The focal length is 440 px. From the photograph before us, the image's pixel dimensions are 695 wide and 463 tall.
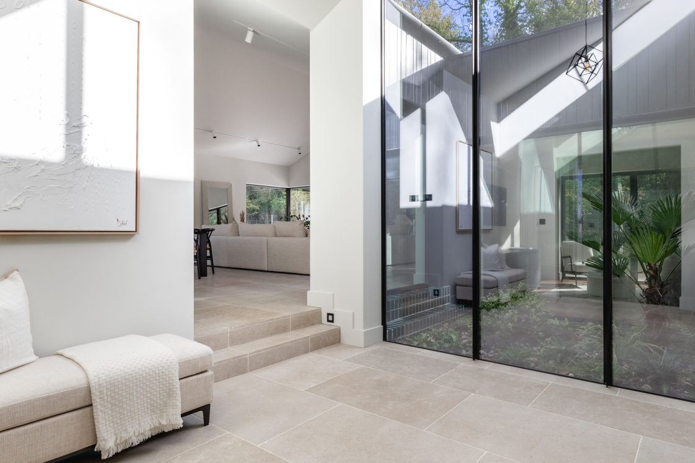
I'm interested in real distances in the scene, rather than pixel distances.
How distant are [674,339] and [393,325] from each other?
1.99 metres

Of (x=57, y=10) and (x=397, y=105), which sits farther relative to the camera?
(x=397, y=105)

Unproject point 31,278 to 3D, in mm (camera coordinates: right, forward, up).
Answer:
(-1432, 2136, -212)

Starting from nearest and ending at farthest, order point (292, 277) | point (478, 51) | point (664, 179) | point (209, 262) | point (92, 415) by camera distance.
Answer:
point (92, 415) → point (664, 179) → point (478, 51) → point (292, 277) → point (209, 262)

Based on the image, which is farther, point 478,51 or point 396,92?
point 396,92

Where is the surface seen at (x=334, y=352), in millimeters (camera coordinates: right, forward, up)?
(-90, 3447, -931)

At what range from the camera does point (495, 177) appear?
303cm

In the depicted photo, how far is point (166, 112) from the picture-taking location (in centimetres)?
261

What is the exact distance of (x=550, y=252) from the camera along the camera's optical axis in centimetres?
277

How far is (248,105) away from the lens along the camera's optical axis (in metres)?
8.72

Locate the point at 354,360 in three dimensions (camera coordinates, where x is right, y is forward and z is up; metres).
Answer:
(0.06, 3.25, -0.93)

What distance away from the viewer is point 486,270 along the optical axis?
10.3ft

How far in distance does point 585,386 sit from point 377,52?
2939 mm

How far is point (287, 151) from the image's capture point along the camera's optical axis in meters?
11.6

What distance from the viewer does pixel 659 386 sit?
243 cm

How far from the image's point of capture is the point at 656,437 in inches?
76.8

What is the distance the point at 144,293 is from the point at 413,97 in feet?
8.04

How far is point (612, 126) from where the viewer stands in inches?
99.2

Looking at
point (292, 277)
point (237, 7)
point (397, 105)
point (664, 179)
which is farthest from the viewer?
point (292, 277)

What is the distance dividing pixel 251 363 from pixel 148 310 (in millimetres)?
794

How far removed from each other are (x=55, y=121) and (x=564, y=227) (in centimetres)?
286

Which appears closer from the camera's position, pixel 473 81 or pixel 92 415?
pixel 92 415

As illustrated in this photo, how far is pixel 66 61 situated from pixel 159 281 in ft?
3.96
